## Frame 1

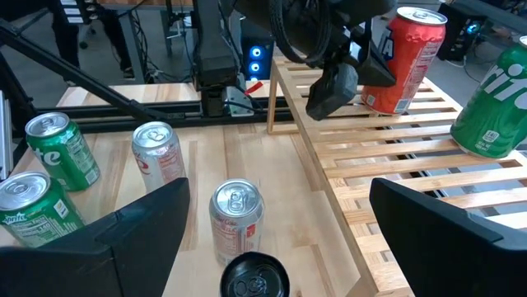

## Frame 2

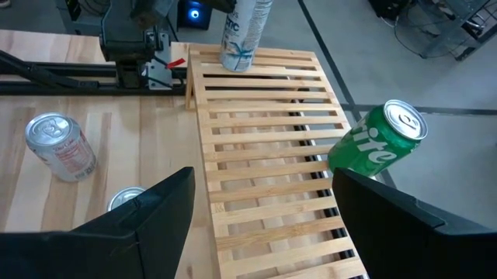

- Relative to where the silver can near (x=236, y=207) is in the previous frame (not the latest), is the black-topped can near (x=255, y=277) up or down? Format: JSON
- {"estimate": "down"}
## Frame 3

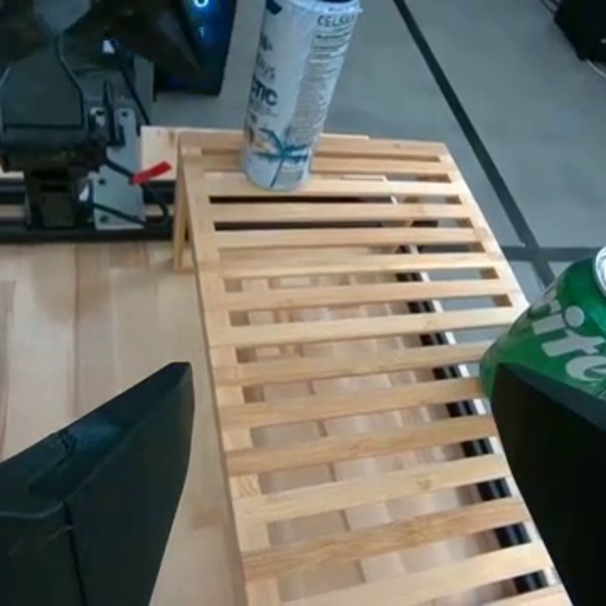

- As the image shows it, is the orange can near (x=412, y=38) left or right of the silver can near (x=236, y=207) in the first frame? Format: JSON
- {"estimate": "right"}
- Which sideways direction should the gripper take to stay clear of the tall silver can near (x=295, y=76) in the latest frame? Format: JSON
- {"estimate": "right"}
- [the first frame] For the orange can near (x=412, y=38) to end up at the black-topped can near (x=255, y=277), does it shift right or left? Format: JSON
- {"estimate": "left"}
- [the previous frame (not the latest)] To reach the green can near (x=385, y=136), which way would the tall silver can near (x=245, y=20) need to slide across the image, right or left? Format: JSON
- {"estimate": "right"}
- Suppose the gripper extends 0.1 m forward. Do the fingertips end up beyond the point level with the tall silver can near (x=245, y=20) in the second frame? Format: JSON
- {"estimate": false}
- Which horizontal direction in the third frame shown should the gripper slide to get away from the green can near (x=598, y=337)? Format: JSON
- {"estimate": "left"}
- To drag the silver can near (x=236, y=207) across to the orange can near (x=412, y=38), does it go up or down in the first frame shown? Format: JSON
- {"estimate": "up"}
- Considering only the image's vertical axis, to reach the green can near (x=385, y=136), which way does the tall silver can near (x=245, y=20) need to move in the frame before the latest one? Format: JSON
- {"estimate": "down"}
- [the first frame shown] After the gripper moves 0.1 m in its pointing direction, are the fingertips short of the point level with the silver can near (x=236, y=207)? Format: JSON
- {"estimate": true}
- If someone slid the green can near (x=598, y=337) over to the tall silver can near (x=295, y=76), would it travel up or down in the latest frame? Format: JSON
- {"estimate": "up"}
